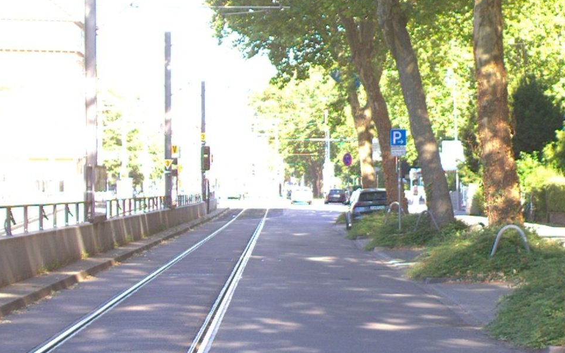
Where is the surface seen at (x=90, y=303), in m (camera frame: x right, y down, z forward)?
(-2.48, 1.63, 26.14)

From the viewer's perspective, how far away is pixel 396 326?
22548mm

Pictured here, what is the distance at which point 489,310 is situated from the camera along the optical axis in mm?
25595

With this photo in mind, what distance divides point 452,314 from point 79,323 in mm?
5072

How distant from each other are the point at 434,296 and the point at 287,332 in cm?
747

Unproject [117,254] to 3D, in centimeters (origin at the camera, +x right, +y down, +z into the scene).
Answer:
(-335, 159, 4097)

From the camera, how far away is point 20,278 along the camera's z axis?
27978mm

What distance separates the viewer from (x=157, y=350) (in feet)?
61.5

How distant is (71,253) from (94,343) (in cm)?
1441

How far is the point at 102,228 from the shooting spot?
39501mm

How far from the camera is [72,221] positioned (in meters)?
35.5

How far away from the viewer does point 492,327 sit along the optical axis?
22734 mm

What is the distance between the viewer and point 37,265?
29.5 metres

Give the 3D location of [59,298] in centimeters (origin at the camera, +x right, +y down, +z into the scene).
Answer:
(-304, 166, 2758)

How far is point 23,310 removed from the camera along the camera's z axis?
24.0 meters
